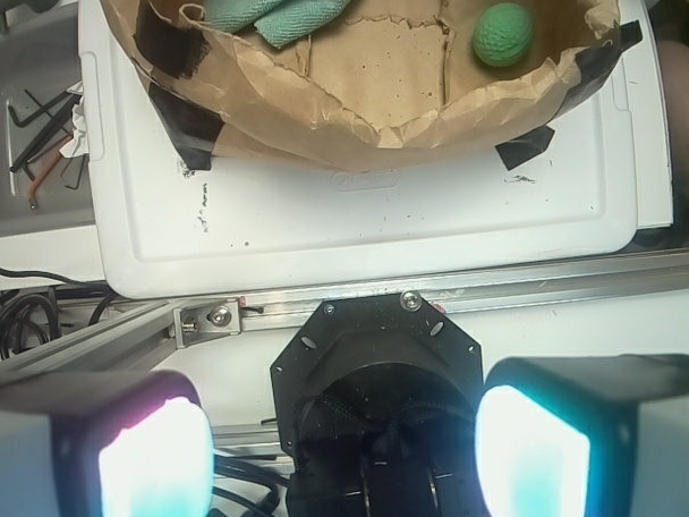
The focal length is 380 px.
How far away from the viewer does the spot at pixel x=443, y=259 sit, in centimetres?
=> 26 centimetres
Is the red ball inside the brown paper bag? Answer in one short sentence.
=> The ball in the paper bag is green, not red.
What's the 3D distance the spot at pixel x=124, y=204 to the white plastic lid at x=357, y=212, in centimetres?
=> 17 centimetres
What distance separates the white plastic lid at x=357, y=212 from the camera, in centimetres?
=> 26 centimetres
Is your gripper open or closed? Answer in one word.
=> Open
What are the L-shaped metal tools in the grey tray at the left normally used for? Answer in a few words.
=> Turning hex socket screws
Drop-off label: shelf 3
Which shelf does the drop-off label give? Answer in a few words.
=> Shelf 3
